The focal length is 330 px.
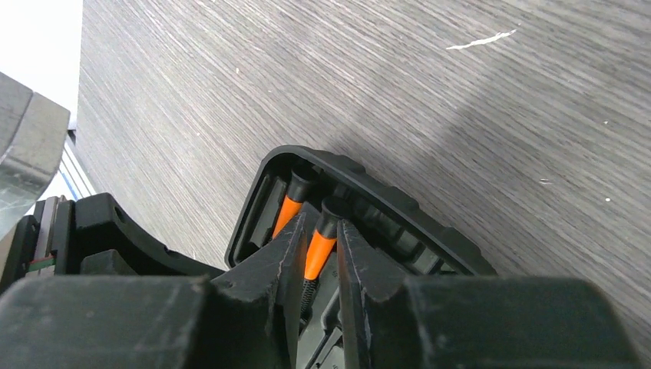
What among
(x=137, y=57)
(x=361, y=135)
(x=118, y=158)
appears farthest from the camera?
(x=118, y=158)

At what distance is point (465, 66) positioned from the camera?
14.0cm

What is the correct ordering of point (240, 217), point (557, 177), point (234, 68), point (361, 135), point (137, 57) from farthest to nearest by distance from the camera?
point (137, 57)
point (234, 68)
point (240, 217)
point (361, 135)
point (557, 177)

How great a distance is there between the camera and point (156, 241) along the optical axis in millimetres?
152

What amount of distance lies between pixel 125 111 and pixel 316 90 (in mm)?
272

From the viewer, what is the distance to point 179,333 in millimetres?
34

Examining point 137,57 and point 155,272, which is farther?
point 137,57

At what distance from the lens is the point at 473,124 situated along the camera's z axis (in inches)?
5.57

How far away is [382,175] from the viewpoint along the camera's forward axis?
173mm

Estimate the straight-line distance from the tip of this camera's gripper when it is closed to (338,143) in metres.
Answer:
0.057

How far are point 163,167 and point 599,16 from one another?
1.091 feet

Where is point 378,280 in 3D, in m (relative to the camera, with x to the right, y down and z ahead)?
(0.012, 0.022, 0.078)

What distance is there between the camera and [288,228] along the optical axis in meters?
0.126

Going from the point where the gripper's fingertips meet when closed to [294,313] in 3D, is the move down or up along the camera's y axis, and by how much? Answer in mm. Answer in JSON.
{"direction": "down", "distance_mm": 26}

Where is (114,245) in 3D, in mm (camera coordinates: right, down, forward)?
(-83, 23, 129)

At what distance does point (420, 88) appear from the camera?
15.4 cm

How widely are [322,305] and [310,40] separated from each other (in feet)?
0.489

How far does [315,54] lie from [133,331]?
18.1 centimetres

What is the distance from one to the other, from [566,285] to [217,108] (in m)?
0.255

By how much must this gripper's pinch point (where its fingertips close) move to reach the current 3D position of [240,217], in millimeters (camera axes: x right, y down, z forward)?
(-50, 3, 54)

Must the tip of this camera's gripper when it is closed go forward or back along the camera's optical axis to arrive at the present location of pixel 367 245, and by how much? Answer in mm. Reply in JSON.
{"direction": "back", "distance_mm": 42}

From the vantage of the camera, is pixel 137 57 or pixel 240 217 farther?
pixel 137 57

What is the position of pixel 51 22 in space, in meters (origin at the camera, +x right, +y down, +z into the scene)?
(-0.348, -0.205, 0.414)

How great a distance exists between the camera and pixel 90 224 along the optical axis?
0.121 meters

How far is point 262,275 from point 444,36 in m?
0.125

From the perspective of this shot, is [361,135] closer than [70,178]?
Yes

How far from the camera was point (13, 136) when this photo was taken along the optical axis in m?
0.072
